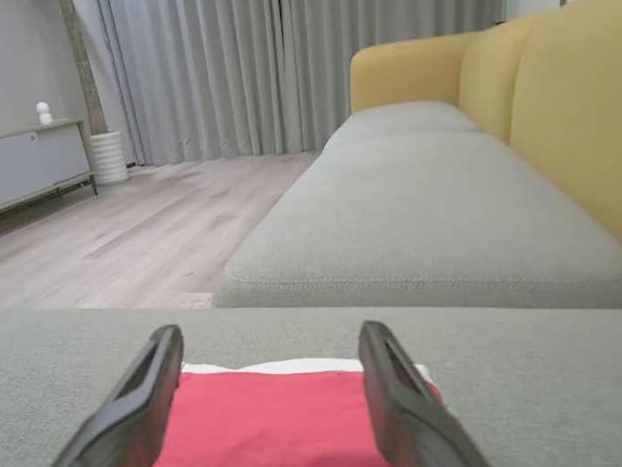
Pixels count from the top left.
Along the viewing direction, how far away is the spot at [69, 369]? Tell me briefly.
Roughly 1.1 feet.
Give the 3D distance separating the spot at [69, 369] and the spot at [272, 25]. Tell me briefly.
I'd say 11.9 feet.
Tell me how far into the scene the spot at [49, 88] sits, measured from the camera. Tell me briefly.
Looks like 10.2 feet.
Which one is closer up, the spot at [594, 79] or the spot at [273, 116]? Tell me briefly.
The spot at [594, 79].
Range to the spot at [517, 442]? Tell me briefly.
Depth: 0.8 feet.
